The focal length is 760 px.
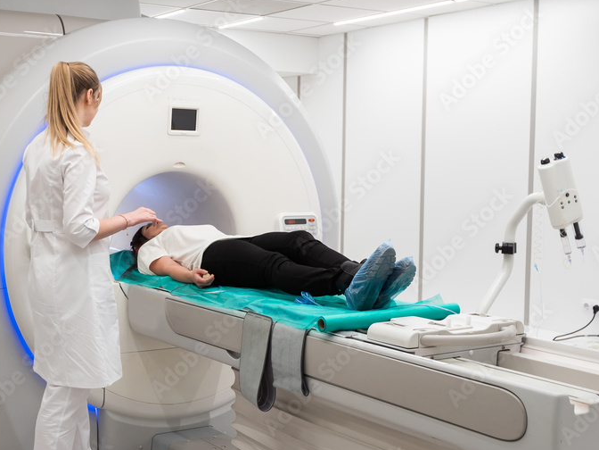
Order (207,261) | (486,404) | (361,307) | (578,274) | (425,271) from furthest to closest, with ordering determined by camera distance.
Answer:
1. (425,271)
2. (578,274)
3. (207,261)
4. (361,307)
5. (486,404)

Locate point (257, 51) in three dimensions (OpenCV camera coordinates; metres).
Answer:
(-0.31, -1.25, 5.47)

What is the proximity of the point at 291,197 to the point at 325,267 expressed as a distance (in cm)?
61

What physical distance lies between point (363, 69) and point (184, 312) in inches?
130

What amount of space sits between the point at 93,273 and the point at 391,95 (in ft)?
10.8

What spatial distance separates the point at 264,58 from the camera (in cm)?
550

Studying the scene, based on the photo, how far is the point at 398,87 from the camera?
5098 mm

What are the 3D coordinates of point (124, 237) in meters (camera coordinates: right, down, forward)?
(-0.82, 0.06, 3.52)

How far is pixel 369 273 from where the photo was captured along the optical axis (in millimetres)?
2046

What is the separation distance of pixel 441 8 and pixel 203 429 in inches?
113

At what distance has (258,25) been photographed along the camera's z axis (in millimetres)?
5176

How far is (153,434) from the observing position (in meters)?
2.95

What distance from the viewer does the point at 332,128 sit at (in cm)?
563

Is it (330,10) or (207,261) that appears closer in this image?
(207,261)

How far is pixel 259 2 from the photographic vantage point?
4.35m

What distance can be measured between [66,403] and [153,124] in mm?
1077

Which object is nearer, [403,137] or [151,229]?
[151,229]

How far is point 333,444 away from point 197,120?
139cm

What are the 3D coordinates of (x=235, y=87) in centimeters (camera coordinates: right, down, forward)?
(-26, -55, 307)

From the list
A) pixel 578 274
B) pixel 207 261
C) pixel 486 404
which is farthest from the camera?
pixel 578 274

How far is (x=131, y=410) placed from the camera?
2.83 m

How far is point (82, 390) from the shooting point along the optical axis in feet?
7.69

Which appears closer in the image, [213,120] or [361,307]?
[361,307]
